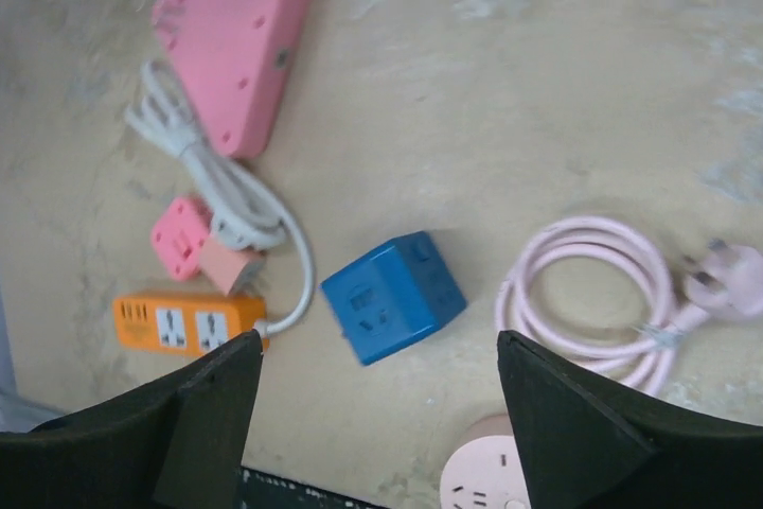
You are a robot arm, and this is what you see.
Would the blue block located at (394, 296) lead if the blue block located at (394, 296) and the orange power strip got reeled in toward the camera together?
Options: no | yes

yes

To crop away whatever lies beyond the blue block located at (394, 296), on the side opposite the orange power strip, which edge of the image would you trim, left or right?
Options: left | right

right

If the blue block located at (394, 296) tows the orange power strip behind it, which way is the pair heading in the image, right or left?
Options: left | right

right

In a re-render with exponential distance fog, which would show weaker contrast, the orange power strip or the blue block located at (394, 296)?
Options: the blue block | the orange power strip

the orange power strip

